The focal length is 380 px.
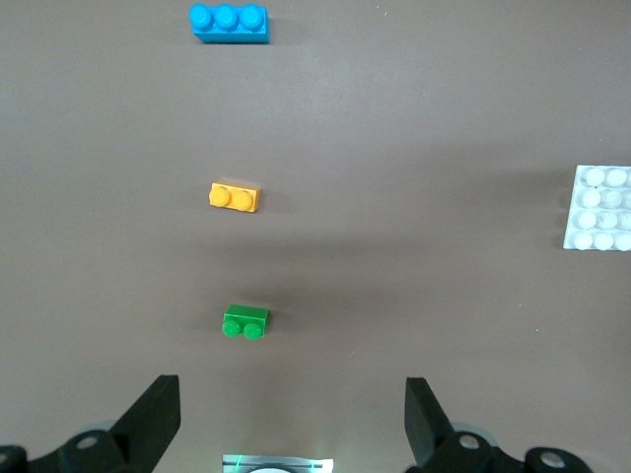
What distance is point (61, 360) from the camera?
635 millimetres

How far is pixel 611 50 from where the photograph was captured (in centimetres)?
52.6

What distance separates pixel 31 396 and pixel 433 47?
2.799 ft

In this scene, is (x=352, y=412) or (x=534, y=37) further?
(x=352, y=412)

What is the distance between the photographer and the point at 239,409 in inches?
25.90

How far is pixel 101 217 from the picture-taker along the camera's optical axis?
57.9 cm

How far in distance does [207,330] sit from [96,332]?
0.185 meters

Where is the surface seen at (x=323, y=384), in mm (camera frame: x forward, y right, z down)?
(646, 9, 244)

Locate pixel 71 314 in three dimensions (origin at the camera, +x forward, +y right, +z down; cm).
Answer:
(61.6, -40.2, 12.1)

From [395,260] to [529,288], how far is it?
0.222m

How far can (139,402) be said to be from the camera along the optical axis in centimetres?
16.3

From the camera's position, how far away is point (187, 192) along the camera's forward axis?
0.571 m

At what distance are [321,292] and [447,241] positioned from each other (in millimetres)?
209

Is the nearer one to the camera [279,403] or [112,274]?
[112,274]

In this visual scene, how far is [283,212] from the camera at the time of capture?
0.578m

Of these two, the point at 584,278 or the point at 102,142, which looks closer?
the point at 102,142

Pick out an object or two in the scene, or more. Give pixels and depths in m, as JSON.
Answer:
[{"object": "blue three-stud brick", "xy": [228, 22], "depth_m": 0.471}, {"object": "yellow block", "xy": [235, 197], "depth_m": 0.532}, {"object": "green two-stud brick", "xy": [246, 321], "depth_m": 0.575}]

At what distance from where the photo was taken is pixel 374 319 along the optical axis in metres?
0.618
